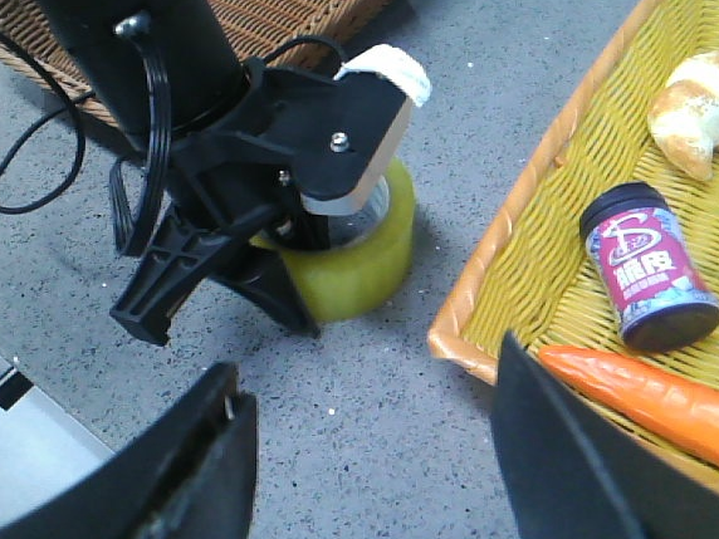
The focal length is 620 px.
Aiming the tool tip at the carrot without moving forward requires 6.0 in right and 4.0 in down.
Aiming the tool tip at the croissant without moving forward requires 8.1 in right and 0.4 in up.
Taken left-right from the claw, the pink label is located 5.3 in right.
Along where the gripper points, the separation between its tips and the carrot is 5.0 in.
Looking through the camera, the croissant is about 14.8 in away.
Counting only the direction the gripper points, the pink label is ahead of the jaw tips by 7.6 in.
